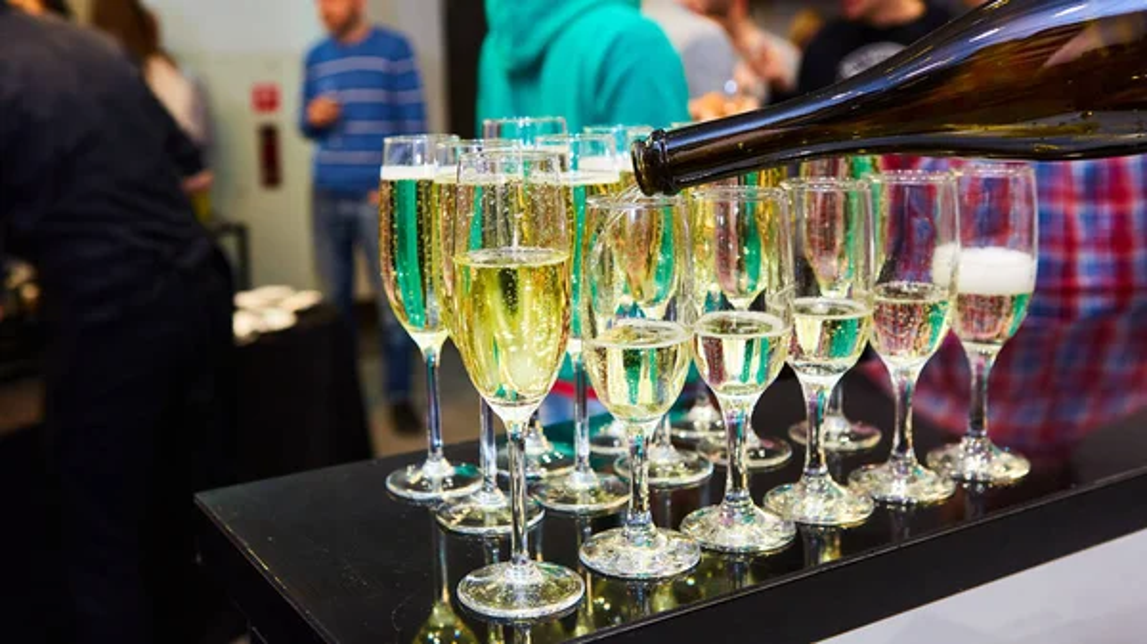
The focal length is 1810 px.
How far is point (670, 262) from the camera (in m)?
0.853
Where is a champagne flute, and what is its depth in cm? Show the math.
Position in the image: (513, 341)
Edge pixels: (505, 153), (520, 616)
Size in the image = √((520 − 505)² + (616 − 153)²) = 463 px
Real size ≈ 21.1 cm
Depth = focal length × real size / size in the image = 1810 × 21.1 / 463 = 82.5 cm
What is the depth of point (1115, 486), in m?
0.961
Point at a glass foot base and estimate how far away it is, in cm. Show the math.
Position in the image: (520, 591)
Edge pixels: (457, 593), (584, 589)
Size in the image = √((584 − 457)² + (593 − 589)²) = 127 px
Real size ≈ 5.9 cm
Depth = focal length × real size / size in the image = 1810 × 5.9 / 127 = 84.1 cm
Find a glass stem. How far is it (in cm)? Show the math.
Position in the image: (519, 492)
Edge pixels: (517, 421), (519, 564)
Size in the image = √((519 − 517)² + (564 − 421)²) = 143 px
Real size ≈ 6.8 cm
Depth = focal length × real size / size in the image = 1810 × 6.8 / 143 = 86.1 cm
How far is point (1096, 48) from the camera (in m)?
0.830
